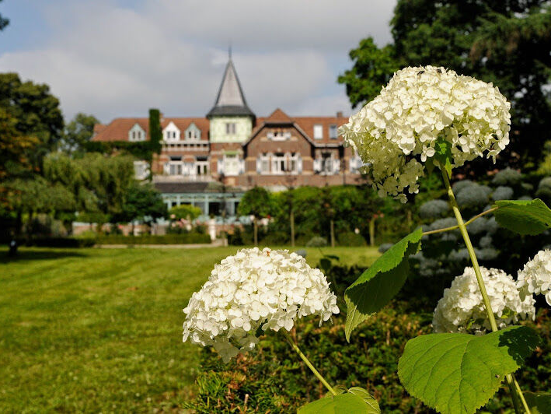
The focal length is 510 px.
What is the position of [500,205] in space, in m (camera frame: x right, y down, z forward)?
(0.72, 0.00, 1.63)

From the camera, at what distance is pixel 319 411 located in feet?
4.55

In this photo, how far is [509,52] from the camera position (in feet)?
46.1

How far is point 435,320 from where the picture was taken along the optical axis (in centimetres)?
215

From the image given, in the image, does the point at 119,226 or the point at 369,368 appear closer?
the point at 369,368

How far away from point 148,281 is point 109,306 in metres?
3.16

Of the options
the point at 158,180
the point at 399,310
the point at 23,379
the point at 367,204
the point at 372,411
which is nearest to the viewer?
the point at 372,411

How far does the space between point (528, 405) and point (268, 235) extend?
22.1 meters

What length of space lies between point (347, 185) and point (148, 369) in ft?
102

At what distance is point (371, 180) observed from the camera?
1.83 metres

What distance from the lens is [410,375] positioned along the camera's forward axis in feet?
4.33

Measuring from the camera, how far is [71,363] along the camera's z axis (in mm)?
6432

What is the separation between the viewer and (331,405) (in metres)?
1.40

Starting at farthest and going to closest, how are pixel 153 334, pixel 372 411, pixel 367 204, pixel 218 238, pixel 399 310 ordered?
pixel 218 238, pixel 367 204, pixel 153 334, pixel 399 310, pixel 372 411

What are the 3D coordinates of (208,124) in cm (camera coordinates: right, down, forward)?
(-583, -715, 4426)

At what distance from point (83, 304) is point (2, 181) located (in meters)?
14.6

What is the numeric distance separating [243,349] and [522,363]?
2.59ft

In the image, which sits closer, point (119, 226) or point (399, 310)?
point (399, 310)

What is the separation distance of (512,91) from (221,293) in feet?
52.4

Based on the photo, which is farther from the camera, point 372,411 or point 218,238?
point 218,238

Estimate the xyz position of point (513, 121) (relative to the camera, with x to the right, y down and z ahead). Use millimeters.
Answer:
(7268, -2626, 15609)

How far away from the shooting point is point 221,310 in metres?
1.53

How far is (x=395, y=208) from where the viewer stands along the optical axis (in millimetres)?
19524
